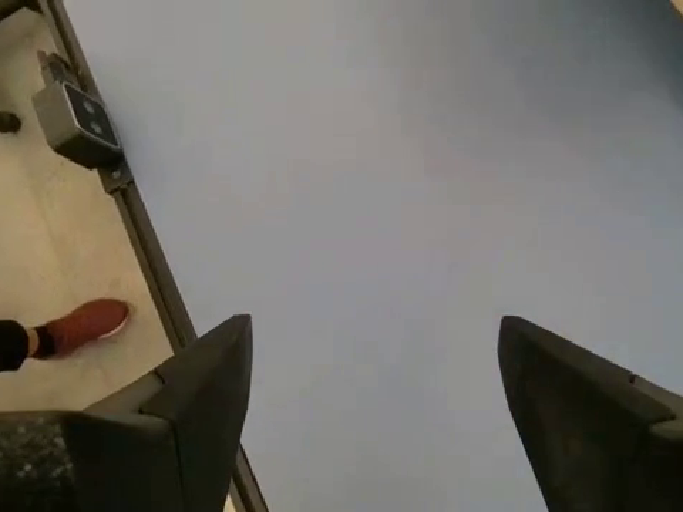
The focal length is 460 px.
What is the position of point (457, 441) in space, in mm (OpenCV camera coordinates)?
(72, 115, 283)

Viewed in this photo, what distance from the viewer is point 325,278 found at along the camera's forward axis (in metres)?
0.310

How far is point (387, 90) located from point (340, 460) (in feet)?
0.826

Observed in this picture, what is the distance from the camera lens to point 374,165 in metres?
0.319

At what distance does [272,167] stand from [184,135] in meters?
0.074

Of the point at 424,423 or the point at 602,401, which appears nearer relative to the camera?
the point at 602,401

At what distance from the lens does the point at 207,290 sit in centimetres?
31.7

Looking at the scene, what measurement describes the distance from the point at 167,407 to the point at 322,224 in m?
0.256

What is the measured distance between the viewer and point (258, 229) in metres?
0.321

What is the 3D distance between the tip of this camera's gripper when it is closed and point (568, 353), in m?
0.041

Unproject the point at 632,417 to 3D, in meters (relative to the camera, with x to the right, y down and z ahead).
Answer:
(0.039, 0.022, 0.062)

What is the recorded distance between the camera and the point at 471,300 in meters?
0.296

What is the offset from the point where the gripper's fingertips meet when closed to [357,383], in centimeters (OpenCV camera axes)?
(0.0, 6.3, 18.7)

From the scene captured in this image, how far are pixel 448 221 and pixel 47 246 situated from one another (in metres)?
1.315

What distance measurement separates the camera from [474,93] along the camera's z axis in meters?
0.318

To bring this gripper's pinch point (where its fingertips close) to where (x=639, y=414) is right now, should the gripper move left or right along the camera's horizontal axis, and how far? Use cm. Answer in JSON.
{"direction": "right", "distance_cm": 3.0}

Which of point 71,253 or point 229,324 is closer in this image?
point 229,324

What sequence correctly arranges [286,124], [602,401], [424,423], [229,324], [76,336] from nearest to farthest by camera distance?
[602,401] → [229,324] → [424,423] → [286,124] → [76,336]

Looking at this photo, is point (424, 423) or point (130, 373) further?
point (130, 373)

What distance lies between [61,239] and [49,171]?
0.685 ft

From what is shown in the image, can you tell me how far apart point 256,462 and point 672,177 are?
0.324 meters

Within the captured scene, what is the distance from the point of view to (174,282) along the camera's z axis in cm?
32.0

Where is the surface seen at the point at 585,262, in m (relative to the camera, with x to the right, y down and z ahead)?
(0.155, 0.004, 0.291)

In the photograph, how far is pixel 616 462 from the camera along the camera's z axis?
65 mm

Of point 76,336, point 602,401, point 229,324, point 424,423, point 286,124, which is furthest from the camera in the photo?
point 76,336

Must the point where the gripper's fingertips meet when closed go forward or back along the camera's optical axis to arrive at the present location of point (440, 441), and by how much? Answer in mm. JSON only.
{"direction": "forward", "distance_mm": 175}

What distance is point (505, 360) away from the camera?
0.325 ft
